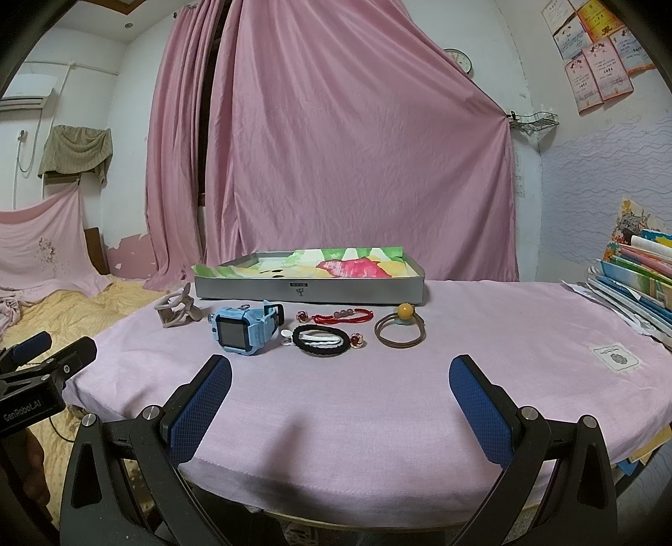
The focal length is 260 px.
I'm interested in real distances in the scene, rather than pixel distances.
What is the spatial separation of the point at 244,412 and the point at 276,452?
0.141 feet

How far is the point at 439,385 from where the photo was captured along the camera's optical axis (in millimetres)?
177

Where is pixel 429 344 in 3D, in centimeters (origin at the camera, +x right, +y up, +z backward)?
(8.9, -6.1, -23.8)

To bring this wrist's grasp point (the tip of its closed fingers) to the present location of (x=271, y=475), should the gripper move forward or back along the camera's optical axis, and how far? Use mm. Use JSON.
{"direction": "back", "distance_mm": 25}

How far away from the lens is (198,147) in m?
1.278

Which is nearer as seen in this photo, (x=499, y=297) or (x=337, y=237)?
(x=499, y=297)

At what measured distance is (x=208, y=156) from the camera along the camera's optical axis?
3.655 feet

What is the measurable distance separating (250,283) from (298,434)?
0.811 ft

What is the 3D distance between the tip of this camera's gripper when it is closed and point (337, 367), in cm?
8.7

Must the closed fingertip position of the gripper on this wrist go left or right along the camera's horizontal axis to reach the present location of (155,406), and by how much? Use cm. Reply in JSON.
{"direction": "left", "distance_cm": 6.4}

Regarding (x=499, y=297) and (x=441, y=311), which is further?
(x=499, y=297)

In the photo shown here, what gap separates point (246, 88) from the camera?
100.6cm

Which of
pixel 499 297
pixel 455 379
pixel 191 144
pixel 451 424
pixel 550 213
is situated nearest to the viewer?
pixel 455 379

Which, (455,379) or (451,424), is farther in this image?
(451,424)

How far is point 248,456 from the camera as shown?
0.115 metres

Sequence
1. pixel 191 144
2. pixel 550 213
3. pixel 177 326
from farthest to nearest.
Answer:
pixel 191 144, pixel 550 213, pixel 177 326

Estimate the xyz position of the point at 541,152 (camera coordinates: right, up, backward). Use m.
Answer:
(1.129, 0.726, -0.965)

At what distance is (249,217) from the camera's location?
1.130 meters

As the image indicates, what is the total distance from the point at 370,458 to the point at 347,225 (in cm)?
110.0

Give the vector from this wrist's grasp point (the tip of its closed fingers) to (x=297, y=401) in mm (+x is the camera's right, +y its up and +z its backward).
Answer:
(-30, -47, -37)

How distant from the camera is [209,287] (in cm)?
35.9

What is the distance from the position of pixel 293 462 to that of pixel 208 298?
12.87 inches

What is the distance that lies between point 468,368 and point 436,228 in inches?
44.50

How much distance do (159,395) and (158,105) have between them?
2.064 meters

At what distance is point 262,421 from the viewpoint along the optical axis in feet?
0.478

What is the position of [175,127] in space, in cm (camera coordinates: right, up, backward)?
(-105.6, 100.3, -119.5)

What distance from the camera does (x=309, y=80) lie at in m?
1.029
